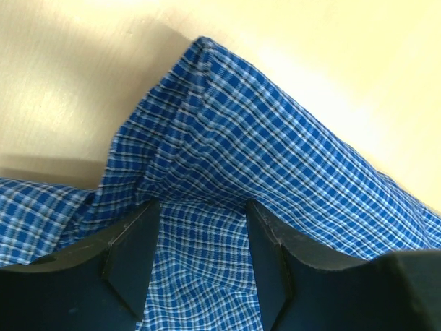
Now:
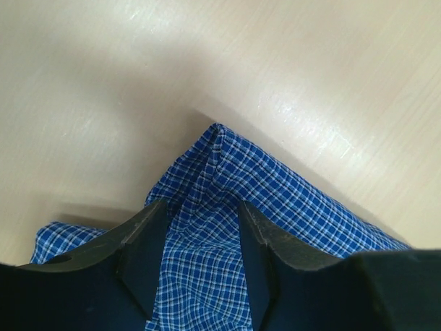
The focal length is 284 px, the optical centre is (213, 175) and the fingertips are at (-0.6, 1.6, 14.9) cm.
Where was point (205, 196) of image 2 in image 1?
[188, 136]
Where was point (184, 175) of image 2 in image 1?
[161, 111]
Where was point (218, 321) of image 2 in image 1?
[209, 288]
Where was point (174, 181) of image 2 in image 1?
[148, 119]
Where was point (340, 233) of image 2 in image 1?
[352, 184]
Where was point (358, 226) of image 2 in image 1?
[372, 176]
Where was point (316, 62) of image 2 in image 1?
out of view
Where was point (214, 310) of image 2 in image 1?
[203, 275]
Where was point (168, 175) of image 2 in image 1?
[139, 112]
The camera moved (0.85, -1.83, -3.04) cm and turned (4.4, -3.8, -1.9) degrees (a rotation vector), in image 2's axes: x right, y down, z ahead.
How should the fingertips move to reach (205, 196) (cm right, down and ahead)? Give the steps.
Same point in image 1: (188, 136)
Lens distortion: small
Without the rotation = (188, 136) rotated by (-4.4, 3.8, 1.9) degrees = (208, 158)
Shift in y = 158 − 196 = -38 px
Pixels from centre = 158 − 175 = -17 px
Depth = (focal length × move down − pixels from centre × move ahead) ÷ shift = (284 × (-1.83) − (-17) × (-3.04)) ÷ (-38) = (-519.72 − 51.68) ÷ (-38) = -571.4 ÷ (-38) = 15.0 cm
Right of the camera = (x − centre x) × depth ÷ focal length = (205 − 213) × 15.0 ÷ 284 = -0.4 cm
Down from the camera = (y − centre y) × depth ÷ focal length = (196 − 175) × 15.0 ÷ 284 = 1.1 cm
From the fingertips = (right, down, depth) − fingertips = (-0.4, 1.1, 15.0) − (-0.6, 1.6, 14.9) = (0.2, -0.5, 0.1) cm
Between the fingers? maybe
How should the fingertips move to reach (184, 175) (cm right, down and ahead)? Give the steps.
Same point in image 1: (161, 111)
Lens distortion: small
Without the rotation = (161, 111) rotated by (-4.4, 3.8, 1.9) degrees = (183, 133)
Shift in y = 133 − 175 = -42 px
Pixels from centre = 133 − 175 = -42 px
Depth = (focal length × move down − pixels from centre × move ahead) ÷ shift = (284 × (-1.83) − (-42) × (-3.04)) ÷ (-42) = (-519.72 − 127.68) ÷ (-42) = -647.4 ÷ (-42) = 15.4 cm
Right of the camera = (x − centre x) × depth ÷ focal length = (184 − 213) × 15.4 ÷ 284 = -1.6 cm
Down from the camera = (y − centre y) × depth ÷ focal length = (175 − 175) × 15.4 ÷ 284 = 0.0 cm
From the fingertips = (right, down, depth) − fingertips = (-1.6, 0.0, 15.4) − (-0.6, 1.6, 14.9) = (-1.0, -1.6, 0.5) cm
Between the fingers? no
